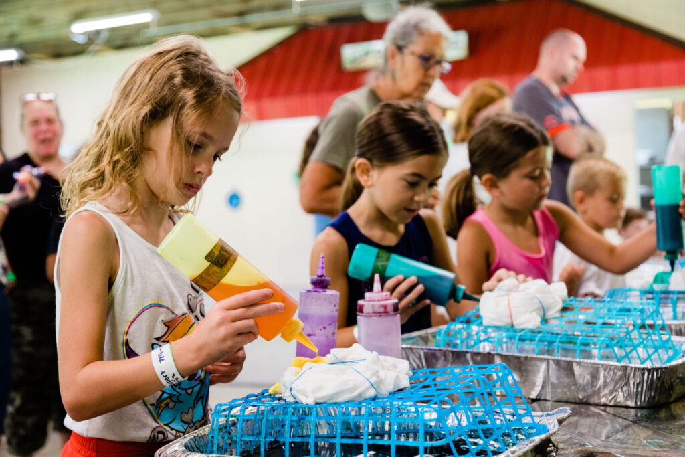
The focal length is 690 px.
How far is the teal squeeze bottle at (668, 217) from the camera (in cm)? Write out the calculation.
Opposite edges: (664, 164), (672, 270)
Actual size ≈ 26.5 cm
Size in the image = √((672 − 664)² + (270 − 164)²) = 106 px
Depth = focal length × actual size / size in the image = 690 × 26.5 / 106 = 172.5 cm
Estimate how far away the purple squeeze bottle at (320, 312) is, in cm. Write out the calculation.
Opposite edges: (321, 254), (314, 357)
Actual size ≈ 16.0 cm
Size in the image = √((321 − 314)² + (357 − 254)²) = 103 px
Depth = focal length × actual size / size in the image = 690 × 16.0 / 103 = 107.2 cm
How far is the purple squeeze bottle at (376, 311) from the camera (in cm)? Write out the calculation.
Opposite edges: (376, 274), (380, 355)
Actual size ≈ 13.3 cm
Size in the image = √((380 − 376)² + (355 − 274)²) = 81 px
Depth = focal length × actual size / size in the image = 690 × 13.3 / 81 = 113.3 cm
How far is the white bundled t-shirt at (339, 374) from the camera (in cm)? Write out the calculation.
Opposite edges: (268, 390), (409, 365)
Actual size ≈ 17.3 cm
Size in the image = √((409 − 268)² + (390 − 365)²) = 143 px
Depth = focal length × actual size / size in the image = 690 × 17.3 / 143 = 83.5 cm
